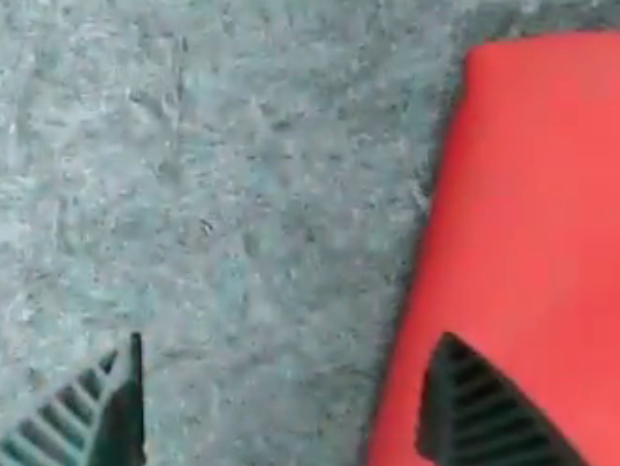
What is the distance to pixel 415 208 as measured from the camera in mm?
229

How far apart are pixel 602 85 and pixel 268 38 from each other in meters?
0.080

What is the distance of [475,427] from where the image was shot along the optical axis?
108 mm

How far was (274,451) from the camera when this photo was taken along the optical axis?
0.246 meters

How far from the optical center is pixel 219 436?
242 millimetres

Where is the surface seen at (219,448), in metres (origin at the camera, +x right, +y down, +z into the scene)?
(-0.026, 0.061, 0.243)

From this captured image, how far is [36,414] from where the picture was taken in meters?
0.106

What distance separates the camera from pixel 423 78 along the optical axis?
216 mm

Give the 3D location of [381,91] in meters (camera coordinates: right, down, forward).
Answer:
(0.018, -0.035, 0.216)

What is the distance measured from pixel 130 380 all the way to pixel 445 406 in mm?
42

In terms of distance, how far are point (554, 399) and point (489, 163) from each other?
0.067 metres

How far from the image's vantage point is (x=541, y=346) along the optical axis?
0.230m

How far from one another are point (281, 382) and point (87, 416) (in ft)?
0.444

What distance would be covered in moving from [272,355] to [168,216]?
4.9cm

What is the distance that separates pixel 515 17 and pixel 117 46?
0.314ft

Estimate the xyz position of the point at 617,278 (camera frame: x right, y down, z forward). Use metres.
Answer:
(0.078, 0.011, 0.232)

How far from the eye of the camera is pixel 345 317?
0.778ft

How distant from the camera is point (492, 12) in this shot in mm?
212
